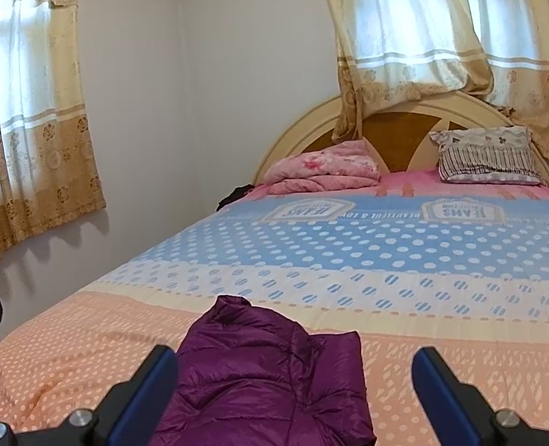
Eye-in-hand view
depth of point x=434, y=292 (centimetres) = 56
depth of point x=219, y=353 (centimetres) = 36
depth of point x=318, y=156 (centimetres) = 164
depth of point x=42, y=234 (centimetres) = 142
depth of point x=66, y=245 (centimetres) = 156
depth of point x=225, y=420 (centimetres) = 28
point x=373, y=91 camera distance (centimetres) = 174
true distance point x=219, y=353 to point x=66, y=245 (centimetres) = 161
